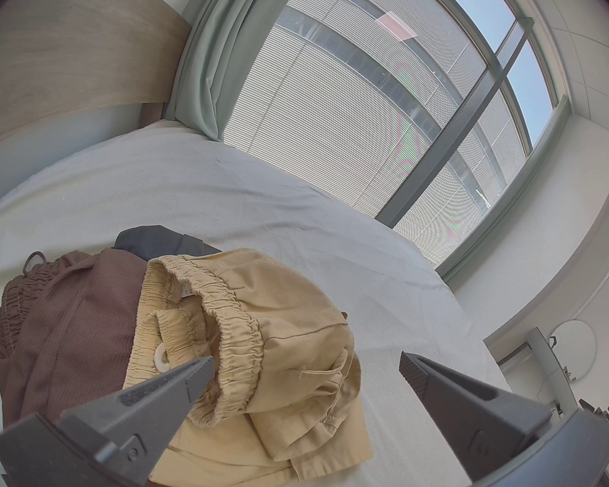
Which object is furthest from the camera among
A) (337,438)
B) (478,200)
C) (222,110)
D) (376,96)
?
(478,200)

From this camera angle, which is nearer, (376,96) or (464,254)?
(376,96)

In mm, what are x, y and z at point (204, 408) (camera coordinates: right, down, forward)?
(-74, 119, 103)

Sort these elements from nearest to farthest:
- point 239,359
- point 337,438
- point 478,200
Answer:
point 239,359 < point 337,438 < point 478,200

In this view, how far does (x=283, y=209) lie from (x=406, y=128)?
3.817 feet

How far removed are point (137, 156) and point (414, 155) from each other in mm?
1593

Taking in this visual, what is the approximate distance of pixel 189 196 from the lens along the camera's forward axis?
402 mm

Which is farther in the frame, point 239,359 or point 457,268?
point 457,268

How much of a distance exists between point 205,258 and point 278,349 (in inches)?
4.75

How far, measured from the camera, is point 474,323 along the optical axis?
1.430 meters

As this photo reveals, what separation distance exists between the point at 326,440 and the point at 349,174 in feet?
4.467

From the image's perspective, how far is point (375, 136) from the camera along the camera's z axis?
115.5 cm

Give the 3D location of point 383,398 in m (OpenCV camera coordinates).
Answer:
(0.139, 0.265, 0.263)

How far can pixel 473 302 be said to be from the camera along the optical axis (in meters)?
1.516

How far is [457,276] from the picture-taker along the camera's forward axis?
1730 millimetres

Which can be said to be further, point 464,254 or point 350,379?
point 464,254

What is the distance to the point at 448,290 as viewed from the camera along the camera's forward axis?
3.655 feet

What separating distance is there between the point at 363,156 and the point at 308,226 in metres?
0.884

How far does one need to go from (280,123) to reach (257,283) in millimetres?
1117

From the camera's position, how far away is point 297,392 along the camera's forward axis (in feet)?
0.431

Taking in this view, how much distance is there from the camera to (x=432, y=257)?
1.810 m

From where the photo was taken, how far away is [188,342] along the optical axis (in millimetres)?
140

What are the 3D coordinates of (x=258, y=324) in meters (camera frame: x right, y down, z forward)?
(-0.032, 0.057, 0.128)
